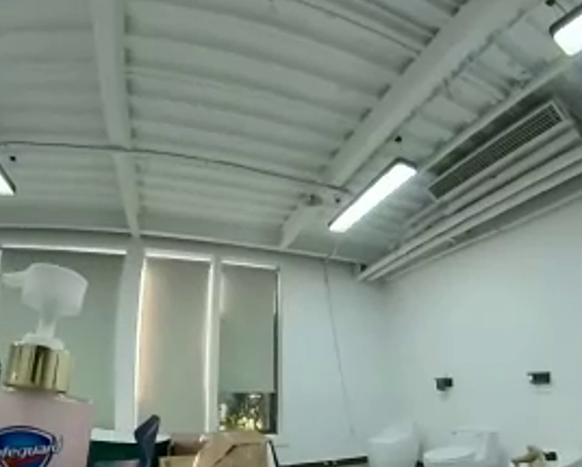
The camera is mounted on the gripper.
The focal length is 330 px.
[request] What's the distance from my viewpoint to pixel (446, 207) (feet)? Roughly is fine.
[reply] 11 feet
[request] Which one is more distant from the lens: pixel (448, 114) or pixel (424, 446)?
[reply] pixel (424, 446)
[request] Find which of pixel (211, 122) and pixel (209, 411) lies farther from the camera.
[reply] pixel (209, 411)
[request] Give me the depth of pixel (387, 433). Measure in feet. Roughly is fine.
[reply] 11 feet
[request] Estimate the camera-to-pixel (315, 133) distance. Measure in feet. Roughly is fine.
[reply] 9 feet
